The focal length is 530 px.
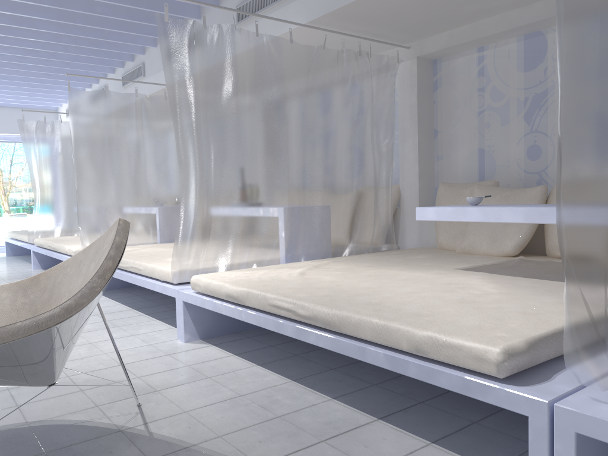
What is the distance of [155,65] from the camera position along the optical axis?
569cm

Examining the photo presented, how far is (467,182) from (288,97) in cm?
158

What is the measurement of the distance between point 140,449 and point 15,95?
7.75 metres

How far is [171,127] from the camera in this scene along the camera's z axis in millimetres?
5321

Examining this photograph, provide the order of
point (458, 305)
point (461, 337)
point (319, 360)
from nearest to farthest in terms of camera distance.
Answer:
1. point (461, 337)
2. point (458, 305)
3. point (319, 360)

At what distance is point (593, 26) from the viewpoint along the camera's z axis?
1348 mm

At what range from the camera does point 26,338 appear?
1.50 metres

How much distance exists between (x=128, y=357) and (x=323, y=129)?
195 cm

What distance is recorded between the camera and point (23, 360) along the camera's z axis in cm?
158

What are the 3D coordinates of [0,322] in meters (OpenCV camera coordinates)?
(-1.21, 0.37, 2.09)

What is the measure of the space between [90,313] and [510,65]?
3.25m

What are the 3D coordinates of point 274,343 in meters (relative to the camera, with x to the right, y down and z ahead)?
(-0.17, 0.65, 2.96)

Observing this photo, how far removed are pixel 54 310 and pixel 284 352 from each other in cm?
142

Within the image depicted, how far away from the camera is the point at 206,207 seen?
10.3 ft

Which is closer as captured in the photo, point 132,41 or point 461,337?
point 461,337

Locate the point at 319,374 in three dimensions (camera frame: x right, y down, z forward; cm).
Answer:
(7, 68, 242)

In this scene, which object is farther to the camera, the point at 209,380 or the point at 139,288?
the point at 139,288

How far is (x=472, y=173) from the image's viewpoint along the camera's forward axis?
4.01 metres

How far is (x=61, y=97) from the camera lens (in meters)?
8.32

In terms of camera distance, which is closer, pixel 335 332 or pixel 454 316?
pixel 454 316

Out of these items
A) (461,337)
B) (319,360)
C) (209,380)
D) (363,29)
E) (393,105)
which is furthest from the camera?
(393,105)

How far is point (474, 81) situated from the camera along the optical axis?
3949mm

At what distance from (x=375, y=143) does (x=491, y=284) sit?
6.50 ft
